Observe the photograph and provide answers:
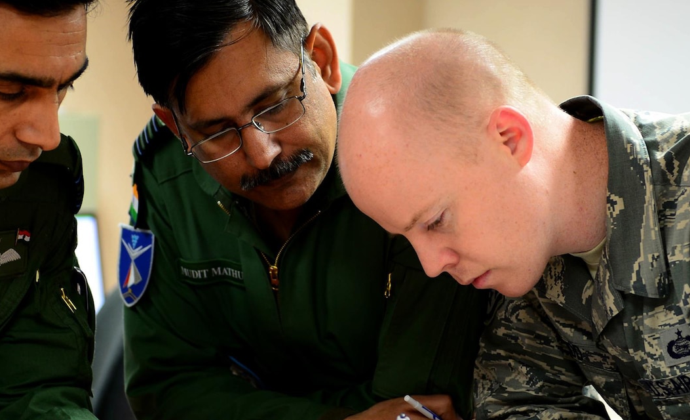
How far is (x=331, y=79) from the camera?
2219mm

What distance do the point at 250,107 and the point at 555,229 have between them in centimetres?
62

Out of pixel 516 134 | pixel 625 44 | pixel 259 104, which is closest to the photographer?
pixel 516 134

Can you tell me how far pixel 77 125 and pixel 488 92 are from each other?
3689 mm

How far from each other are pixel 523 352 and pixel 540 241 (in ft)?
0.97

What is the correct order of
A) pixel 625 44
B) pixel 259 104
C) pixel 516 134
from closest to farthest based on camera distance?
pixel 516 134 < pixel 259 104 < pixel 625 44

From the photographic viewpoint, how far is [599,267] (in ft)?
5.38

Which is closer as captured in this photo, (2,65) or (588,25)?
(2,65)

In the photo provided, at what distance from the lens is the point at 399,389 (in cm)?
204

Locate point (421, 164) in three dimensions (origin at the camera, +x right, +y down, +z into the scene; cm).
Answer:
(10, -6, 153)

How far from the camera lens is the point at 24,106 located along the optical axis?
1745 mm

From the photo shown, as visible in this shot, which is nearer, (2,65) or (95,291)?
(2,65)

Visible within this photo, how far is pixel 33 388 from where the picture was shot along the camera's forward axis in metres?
1.98

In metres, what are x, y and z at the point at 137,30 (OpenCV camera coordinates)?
(-0.38, -0.32, 2.05)

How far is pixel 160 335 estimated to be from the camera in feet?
7.34

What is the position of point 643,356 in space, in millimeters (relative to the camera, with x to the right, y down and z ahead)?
(417, 203, 1625)

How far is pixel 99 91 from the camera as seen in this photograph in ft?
16.7

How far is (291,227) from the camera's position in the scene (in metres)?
2.20

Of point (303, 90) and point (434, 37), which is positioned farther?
point (303, 90)

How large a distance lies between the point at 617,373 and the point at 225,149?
77 cm

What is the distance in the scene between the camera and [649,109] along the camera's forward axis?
4.37 metres

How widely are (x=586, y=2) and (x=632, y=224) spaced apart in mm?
3062

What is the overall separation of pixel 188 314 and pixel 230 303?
91 mm
